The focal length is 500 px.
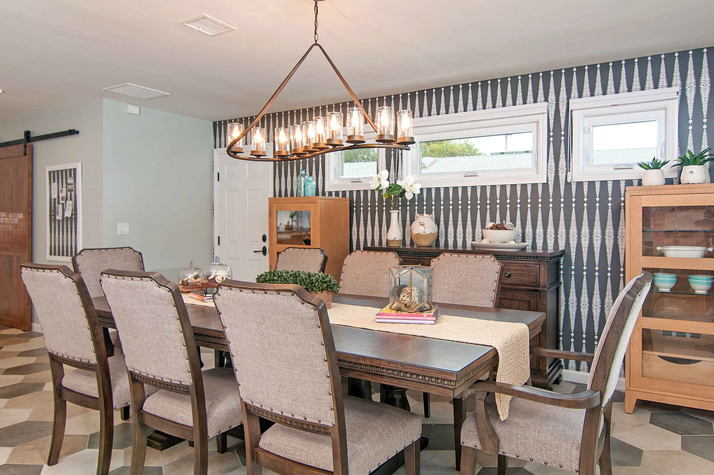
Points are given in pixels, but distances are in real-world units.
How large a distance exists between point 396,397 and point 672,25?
2.69m

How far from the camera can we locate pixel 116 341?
3197 millimetres

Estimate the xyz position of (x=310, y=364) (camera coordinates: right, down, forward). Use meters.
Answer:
(-0.14, 0.40, 1.57)

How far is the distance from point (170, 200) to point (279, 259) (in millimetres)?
2428

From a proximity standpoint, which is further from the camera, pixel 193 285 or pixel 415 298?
pixel 193 285

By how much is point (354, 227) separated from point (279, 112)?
5.28 feet

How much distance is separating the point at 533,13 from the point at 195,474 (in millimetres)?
2826

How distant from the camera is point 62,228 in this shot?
17.3 ft

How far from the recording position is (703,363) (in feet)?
9.91

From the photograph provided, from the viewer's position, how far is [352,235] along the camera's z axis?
195 inches

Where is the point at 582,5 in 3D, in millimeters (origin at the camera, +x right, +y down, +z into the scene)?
(1218, -1252, 2607)

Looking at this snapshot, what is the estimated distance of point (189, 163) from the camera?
226 inches

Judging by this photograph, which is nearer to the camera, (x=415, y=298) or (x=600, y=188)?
(x=415, y=298)

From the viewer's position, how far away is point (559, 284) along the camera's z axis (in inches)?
148

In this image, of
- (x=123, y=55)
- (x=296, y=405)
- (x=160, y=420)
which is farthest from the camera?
(x=123, y=55)

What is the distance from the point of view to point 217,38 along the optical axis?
3.16 m

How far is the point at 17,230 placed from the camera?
581cm

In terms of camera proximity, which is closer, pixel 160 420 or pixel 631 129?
pixel 160 420

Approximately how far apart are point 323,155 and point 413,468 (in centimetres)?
367

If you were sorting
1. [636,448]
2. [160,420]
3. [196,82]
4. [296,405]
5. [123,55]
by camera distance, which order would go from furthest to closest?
[196,82] > [123,55] > [636,448] > [160,420] > [296,405]

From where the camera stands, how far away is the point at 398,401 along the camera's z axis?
99.0 inches

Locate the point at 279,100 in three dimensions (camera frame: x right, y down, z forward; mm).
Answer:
(-765, -1355, 4892)

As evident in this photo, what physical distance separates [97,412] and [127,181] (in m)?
2.50
